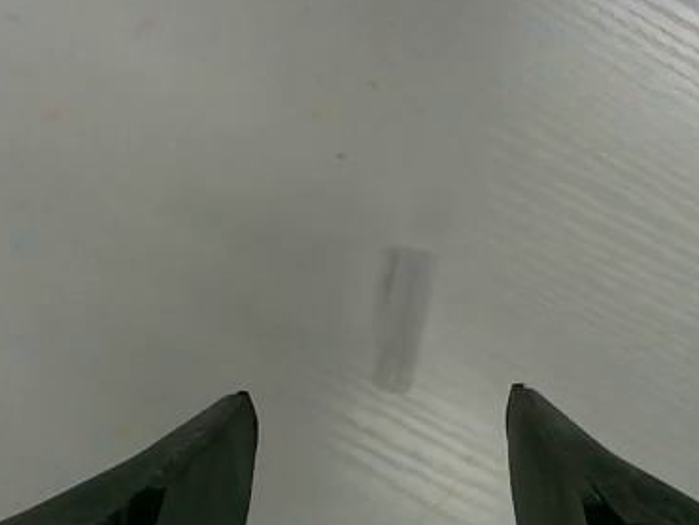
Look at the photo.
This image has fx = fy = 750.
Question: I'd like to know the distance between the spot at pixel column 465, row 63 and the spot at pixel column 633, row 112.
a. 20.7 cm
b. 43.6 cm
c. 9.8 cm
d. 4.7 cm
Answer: d

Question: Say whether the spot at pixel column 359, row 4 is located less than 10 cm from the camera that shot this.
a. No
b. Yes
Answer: a

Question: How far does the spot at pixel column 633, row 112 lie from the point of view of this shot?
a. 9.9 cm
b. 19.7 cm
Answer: b

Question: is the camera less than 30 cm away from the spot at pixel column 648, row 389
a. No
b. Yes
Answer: b

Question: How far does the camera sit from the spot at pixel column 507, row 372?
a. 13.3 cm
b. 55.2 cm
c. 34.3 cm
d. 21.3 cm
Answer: d

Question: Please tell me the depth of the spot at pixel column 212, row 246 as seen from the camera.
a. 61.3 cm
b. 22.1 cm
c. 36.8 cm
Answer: b

